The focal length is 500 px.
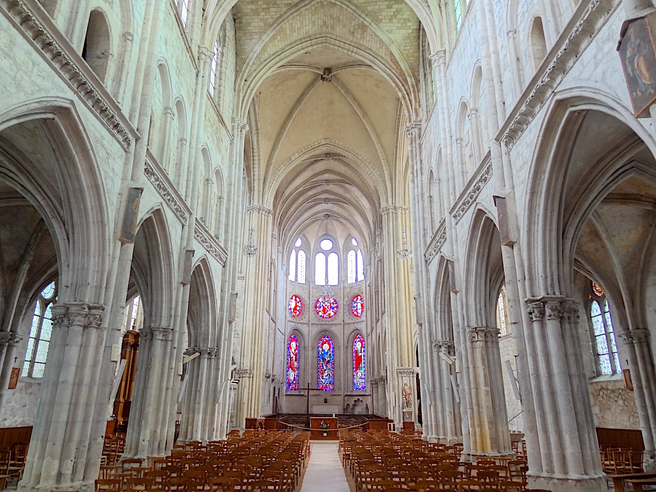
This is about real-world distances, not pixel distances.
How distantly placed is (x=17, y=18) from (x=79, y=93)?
1.95 meters

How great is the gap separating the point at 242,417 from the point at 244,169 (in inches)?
600

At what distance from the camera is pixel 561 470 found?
29.9 feet

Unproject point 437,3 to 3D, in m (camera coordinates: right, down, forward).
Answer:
(4.22, -9.29, 19.22)

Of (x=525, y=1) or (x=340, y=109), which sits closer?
(x=525, y=1)

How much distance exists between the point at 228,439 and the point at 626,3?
64.1ft

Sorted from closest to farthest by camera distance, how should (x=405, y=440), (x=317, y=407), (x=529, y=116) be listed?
(x=529, y=116) → (x=405, y=440) → (x=317, y=407)

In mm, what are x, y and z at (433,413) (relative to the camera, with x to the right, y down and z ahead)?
(4132, 6585, 19656)

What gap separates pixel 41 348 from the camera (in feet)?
63.5

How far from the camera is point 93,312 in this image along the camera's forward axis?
10016mm

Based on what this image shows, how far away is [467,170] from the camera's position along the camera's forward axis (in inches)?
637

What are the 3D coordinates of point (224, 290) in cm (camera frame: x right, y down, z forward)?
(-437, 187, 2109)

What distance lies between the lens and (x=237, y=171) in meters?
23.2

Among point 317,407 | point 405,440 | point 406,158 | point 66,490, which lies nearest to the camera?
point 66,490

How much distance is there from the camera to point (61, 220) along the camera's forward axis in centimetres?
1117

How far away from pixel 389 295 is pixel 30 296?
20.9 metres

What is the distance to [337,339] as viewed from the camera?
51.3m

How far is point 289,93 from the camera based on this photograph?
3017cm

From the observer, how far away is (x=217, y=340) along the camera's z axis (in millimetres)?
20016

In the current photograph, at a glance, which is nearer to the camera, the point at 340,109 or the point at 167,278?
the point at 167,278

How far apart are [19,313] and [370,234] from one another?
31.6 meters

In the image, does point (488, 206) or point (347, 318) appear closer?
point (488, 206)

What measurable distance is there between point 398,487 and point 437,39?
17.2 m
